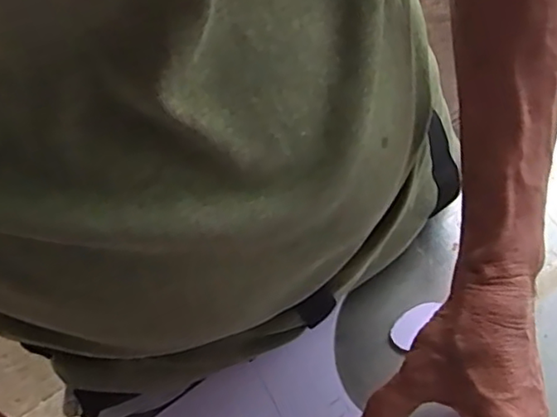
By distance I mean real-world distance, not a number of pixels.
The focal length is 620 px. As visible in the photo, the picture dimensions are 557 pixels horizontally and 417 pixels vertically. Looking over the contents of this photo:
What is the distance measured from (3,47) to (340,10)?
0.122m

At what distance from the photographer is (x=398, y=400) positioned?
337mm

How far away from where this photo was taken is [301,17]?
254 millimetres

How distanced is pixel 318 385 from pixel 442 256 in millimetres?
134

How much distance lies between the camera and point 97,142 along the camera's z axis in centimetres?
23.8

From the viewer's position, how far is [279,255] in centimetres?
27.8

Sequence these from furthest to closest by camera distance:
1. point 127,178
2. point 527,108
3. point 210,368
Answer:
1. point 210,368
2. point 527,108
3. point 127,178

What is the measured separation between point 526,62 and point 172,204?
188mm

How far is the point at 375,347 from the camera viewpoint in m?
0.434

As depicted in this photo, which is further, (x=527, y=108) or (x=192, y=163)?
(x=527, y=108)

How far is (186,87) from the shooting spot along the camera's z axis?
235mm

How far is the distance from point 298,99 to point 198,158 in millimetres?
46

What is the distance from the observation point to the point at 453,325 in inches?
12.74

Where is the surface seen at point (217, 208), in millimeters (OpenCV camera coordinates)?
(-22, 1, 256)

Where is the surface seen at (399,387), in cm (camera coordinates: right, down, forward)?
(6.9, 10.2, 33.8)

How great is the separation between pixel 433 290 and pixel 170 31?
0.291 m

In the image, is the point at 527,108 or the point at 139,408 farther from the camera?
the point at 139,408

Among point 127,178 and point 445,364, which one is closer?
point 127,178

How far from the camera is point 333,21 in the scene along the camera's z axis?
261mm

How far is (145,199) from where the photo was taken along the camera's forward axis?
0.249 meters

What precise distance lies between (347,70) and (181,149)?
0.075m

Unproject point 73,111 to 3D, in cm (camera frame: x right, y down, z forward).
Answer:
(-6.8, -3.3, 23.4)

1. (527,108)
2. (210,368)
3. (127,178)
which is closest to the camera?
(127,178)
